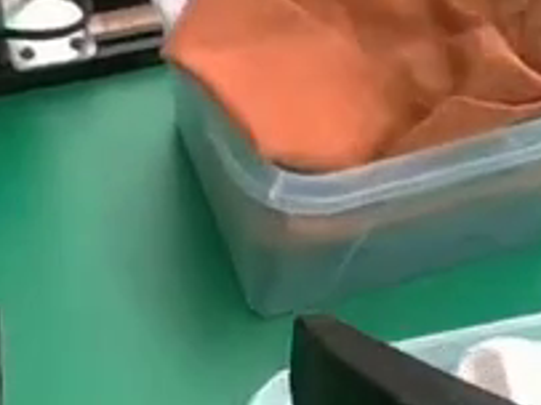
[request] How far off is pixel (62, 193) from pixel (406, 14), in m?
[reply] 0.220 m
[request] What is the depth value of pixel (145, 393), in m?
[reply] 0.424 m
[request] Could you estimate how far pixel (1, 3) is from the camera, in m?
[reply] 0.515 m
